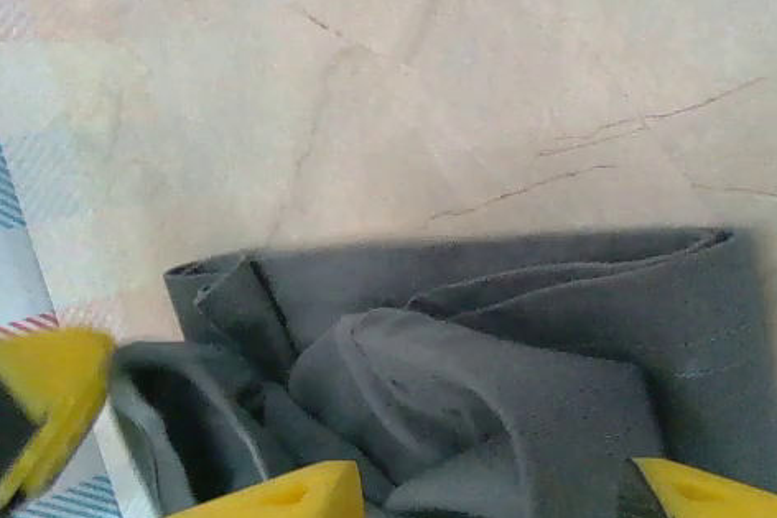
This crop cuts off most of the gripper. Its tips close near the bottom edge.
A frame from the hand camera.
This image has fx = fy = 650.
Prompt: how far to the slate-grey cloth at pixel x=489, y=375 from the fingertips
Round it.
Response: Something like 2 in.

